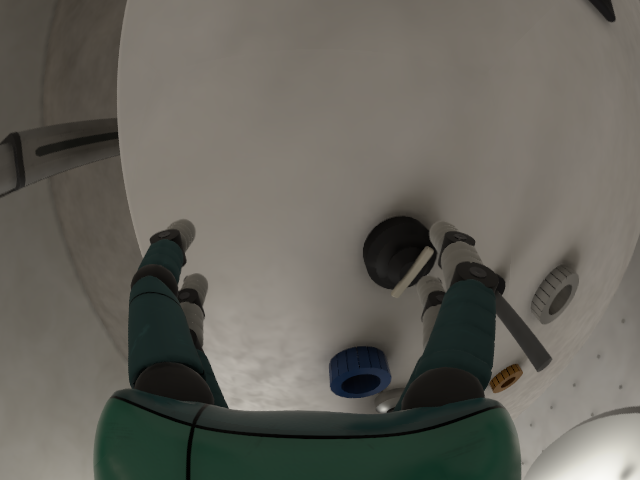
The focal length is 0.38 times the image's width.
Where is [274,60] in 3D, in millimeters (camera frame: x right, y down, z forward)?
(-36, -143, 154)

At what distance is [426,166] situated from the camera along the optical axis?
7.61 inches

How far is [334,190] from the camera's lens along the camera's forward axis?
0.203 metres

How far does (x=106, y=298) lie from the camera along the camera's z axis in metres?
1.266

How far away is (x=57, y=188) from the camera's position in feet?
2.946

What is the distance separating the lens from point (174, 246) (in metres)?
0.095

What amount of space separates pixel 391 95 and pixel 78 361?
232.4 cm

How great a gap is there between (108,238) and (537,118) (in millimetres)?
1747

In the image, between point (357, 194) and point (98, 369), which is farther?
point (98, 369)

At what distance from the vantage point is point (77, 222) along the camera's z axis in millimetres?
1008

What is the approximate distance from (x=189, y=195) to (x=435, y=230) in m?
0.203

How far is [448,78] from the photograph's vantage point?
158 millimetres

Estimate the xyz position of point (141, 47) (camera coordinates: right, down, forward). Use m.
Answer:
(-0.169, -0.183, 0.133)

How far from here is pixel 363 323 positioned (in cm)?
27.0

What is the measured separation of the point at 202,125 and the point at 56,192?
5.996ft

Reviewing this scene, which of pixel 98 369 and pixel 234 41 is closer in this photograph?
pixel 234 41

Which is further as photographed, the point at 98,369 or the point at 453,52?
the point at 98,369

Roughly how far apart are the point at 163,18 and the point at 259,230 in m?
0.236

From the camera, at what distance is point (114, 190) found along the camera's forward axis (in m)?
0.945

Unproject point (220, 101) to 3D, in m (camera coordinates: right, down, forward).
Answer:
(-0.082, -0.114, 0.167)

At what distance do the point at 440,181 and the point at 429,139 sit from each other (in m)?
0.040
